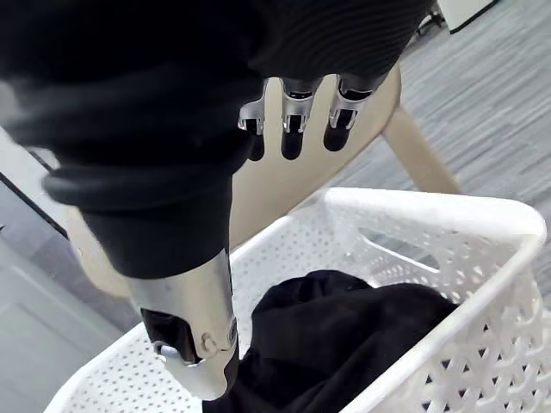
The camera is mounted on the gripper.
The estimated depth of the spot at pixel (137,338) from the camera is 27 centimeters.
The estimated depth of the spot at pixel (419,370) from the camera is 10 centimeters.
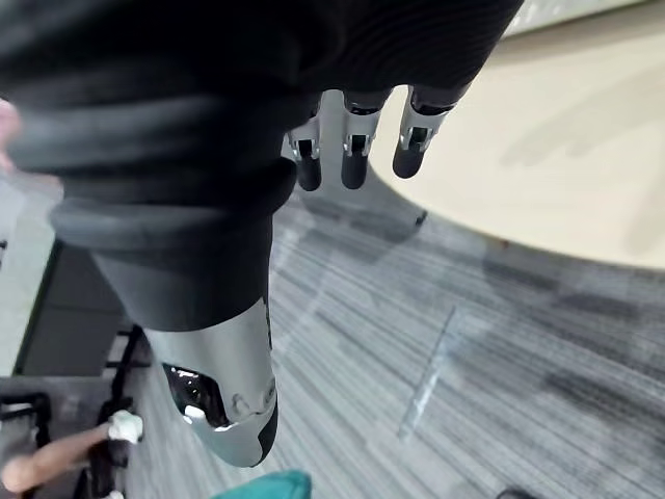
The estimated depth of the spot at pixel (659,190) from the camera is 19 centimeters.
The estimated depth of the spot at pixel (262,313) from the camera is 7 centimeters.
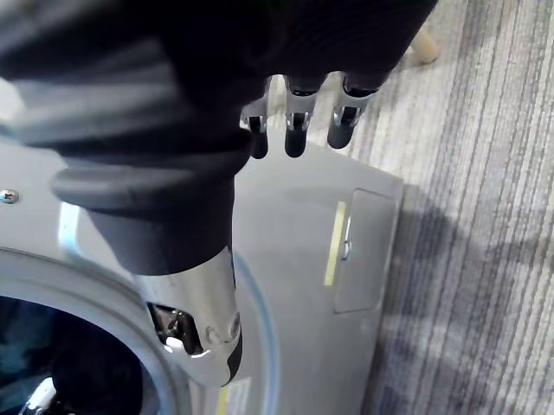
The estimated depth of the spot at pixel (407,37) from the camera is 6 centimeters.
The estimated depth of the spot at pixel (38,195) from the camera is 13 centimeters.
